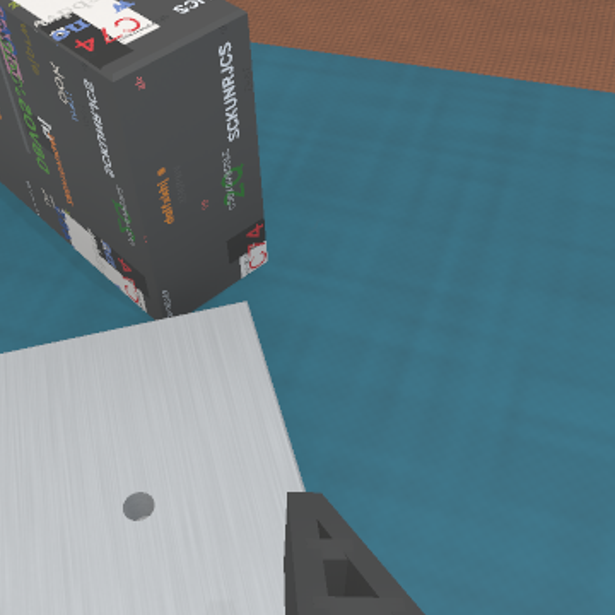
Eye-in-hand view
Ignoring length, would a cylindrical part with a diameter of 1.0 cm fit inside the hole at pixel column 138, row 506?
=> No
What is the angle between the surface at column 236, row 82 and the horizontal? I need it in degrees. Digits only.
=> 90
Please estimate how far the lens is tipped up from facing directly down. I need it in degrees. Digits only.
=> 42
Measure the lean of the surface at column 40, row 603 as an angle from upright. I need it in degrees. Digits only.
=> 90
